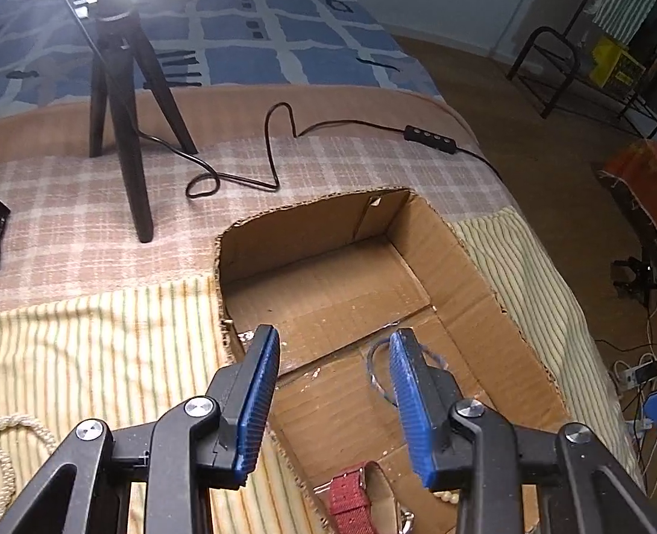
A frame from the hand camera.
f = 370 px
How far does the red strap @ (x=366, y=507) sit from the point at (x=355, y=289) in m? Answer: 0.166
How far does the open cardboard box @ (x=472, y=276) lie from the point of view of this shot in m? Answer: 0.261
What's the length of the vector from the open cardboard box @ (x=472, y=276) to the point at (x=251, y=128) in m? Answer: 0.270
